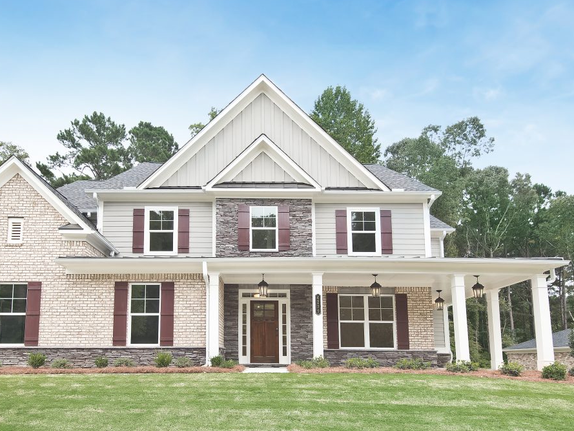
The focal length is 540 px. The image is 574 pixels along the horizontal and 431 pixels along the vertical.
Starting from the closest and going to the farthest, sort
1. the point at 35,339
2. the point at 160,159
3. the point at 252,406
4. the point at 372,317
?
the point at 252,406 → the point at 35,339 → the point at 372,317 → the point at 160,159

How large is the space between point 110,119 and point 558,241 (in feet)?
118

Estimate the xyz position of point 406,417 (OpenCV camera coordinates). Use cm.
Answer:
(208, 354, 942)

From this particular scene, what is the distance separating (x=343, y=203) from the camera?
1901 cm

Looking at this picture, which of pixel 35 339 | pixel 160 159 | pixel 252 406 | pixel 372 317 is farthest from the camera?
pixel 160 159

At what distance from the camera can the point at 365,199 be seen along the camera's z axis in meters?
19.0

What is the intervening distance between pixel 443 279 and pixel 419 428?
9092mm

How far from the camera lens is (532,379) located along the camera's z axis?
1422 centimetres

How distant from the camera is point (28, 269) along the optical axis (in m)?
15.7

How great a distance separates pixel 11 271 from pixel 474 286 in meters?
13.9

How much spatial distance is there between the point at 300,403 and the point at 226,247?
26.9ft

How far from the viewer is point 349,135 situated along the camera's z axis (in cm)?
3493

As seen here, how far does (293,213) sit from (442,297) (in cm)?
686

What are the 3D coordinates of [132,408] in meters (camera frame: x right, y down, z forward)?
(-2.82, 3.51, 9.47)

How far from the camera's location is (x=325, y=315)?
59.3 feet

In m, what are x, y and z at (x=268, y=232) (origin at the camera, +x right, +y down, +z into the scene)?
(-0.63, 0.58, 17.78)

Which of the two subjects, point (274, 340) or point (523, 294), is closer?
point (274, 340)

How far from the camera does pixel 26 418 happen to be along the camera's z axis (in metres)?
8.77

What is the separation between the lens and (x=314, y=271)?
1590 centimetres

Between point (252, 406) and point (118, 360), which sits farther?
point (118, 360)

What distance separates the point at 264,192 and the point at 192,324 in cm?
488

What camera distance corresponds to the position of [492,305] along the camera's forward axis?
1912 cm
